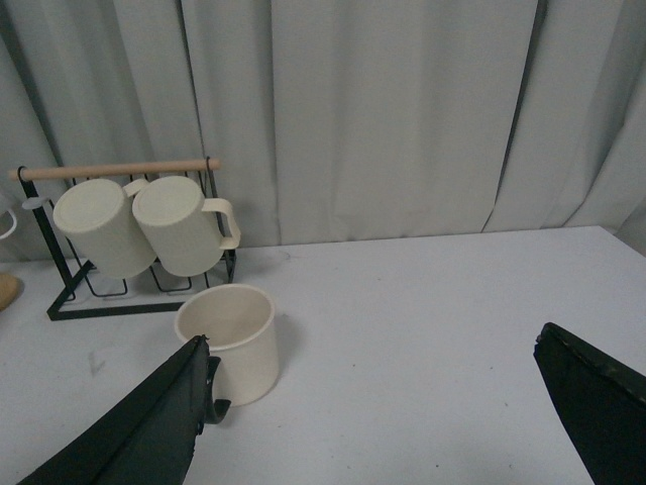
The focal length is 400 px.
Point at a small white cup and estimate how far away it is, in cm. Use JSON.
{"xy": [93, 212], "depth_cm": 41.0}
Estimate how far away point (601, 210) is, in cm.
65.9
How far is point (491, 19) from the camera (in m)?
0.47
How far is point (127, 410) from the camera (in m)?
0.07
